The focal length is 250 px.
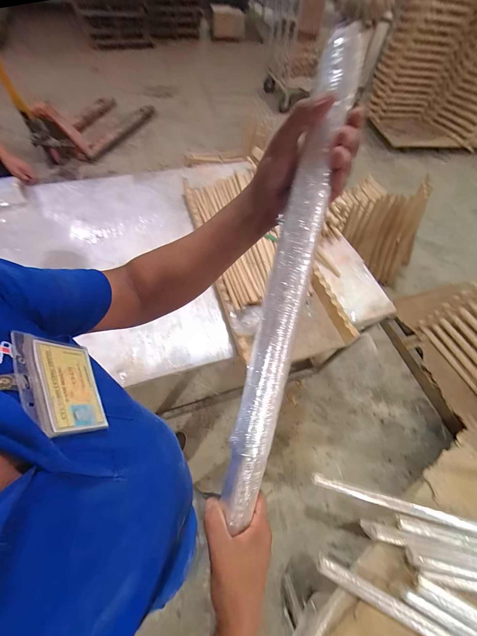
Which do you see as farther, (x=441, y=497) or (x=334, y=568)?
(x=441, y=497)

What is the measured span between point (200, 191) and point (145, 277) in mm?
821

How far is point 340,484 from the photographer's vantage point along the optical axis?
1.01 metres

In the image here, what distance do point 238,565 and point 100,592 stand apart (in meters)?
0.16

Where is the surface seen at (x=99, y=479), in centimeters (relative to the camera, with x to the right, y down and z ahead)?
(-12.3, 14.4, 21.9)

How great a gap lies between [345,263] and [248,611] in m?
0.93

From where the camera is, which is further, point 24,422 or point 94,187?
point 94,187

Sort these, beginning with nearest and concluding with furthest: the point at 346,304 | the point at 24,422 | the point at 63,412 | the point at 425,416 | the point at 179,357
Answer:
the point at 24,422
the point at 63,412
the point at 179,357
the point at 346,304
the point at 425,416

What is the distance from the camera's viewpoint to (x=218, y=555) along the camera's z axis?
0.29 m

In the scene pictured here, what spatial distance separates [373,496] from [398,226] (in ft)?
4.52

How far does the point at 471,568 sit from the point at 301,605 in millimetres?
622

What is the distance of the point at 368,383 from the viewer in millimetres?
1562

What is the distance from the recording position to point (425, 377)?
1459mm

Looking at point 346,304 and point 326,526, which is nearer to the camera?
point 346,304

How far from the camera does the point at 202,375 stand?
1.46 meters

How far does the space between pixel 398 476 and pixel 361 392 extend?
44.8cm

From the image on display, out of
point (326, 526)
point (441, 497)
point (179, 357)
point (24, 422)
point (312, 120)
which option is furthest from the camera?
point (326, 526)

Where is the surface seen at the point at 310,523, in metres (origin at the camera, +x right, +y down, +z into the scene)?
(0.336, 0.964, 1.152)

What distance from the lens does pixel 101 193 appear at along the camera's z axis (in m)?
1.05

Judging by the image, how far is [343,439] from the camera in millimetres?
1394

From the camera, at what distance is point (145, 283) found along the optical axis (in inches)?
14.26

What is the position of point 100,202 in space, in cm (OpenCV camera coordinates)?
(-58.2, -49.1, 104.1)

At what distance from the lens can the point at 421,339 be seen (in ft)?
5.07
